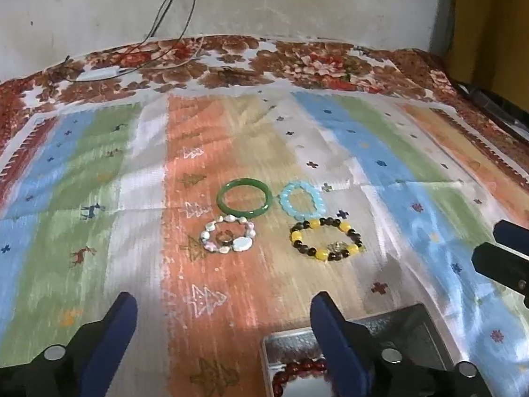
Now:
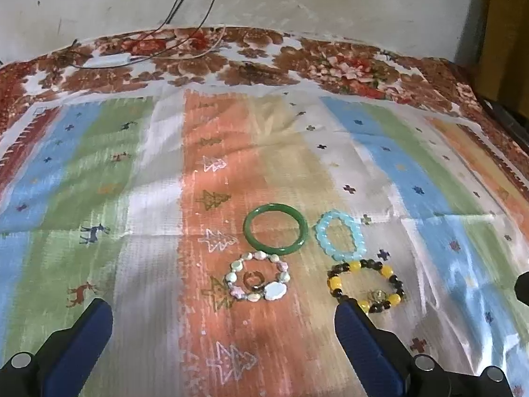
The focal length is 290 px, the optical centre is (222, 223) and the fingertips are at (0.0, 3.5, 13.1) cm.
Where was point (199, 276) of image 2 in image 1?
[178, 235]
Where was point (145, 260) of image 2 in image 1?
[134, 227]
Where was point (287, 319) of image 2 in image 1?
[253, 265]
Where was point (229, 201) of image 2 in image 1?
[205, 179]
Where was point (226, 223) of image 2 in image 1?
[202, 197]
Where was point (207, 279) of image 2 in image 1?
[185, 237]
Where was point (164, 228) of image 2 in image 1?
[150, 203]
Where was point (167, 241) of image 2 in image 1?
[153, 213]
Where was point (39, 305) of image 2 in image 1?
[45, 269]
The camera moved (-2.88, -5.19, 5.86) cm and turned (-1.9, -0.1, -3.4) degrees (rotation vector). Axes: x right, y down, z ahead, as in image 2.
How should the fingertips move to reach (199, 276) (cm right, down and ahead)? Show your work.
Same point in image 1: (178, 235)
Lens distortion: small
Without the rotation = (178, 235) rotated by (1.9, 0.1, 3.4) degrees = (178, 223)
Parallax in y = 223 - 276 = -53 px
Pixels from centre = 223 - 223 = 0 px
Depth = (focal length * move down - pixels from centre * move ahead) / parallax = (290 * (-5.19) - 0 * 5.86) / (-53) = (-1505.1 - 0) / (-53) = -1505.1 / (-53) = 28.4 cm
Right of the camera = (x - centre x) * depth / focal length = (199 - 222) * 28.4 / 290 = -2.3 cm
Down from the camera = (y - centre y) * depth / focal length = (276 - 223) * 28.4 / 290 = 5.2 cm
Offset = (right, down, depth) - fingertips = (-2.3, 5.2, 28.4) - (0.0, 3.5, 13.1) = (-2.3, 1.7, 15.3) cm
Would the fingertips close on that exact spot? no
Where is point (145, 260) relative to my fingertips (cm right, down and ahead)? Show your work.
Same point in image 1: (134, 227)
Lens distortion: small
Without the rotation = (134, 227) rotated by (1.9, 0.1, 3.4) degrees = (135, 212)
Parallax in y = 212 - 260 = -48 px
Pixels from centre = 212 - 223 = -11 px
Depth = (focal length * move down - pixels from centre * move ahead) / parallax = (290 * (-5.19) - (-11) * 5.86) / (-48) = (-1505.1 - (-64.46)) / (-48) = -1440.64 / (-48) = 30.0 cm
Right of the camera: about -8.2 cm
Down from the camera: about 3.9 cm
Offset = (right, down, depth) - fingertips = (-8.2, 3.9, 30.0) - (0.0, 3.5, 13.1) = (-8.2, 0.4, 16.9) cm
Would the fingertips close on that exact spot? no
